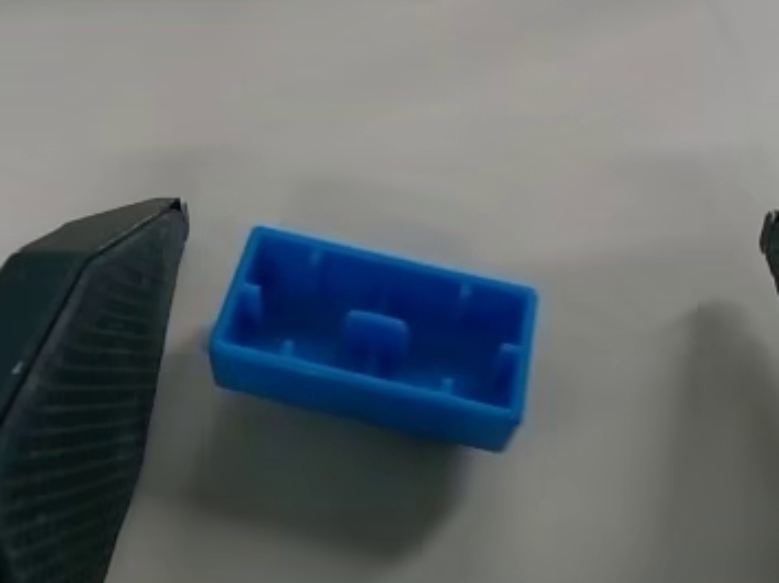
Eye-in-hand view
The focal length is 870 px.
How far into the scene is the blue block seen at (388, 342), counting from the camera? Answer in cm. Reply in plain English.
The blue block seen at (388, 342) sits 8.2cm from the camera.
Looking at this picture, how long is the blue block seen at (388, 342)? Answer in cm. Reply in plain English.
Judging from the image, the blue block seen at (388, 342) is about 2.9cm long.
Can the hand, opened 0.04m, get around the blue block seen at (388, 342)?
yep
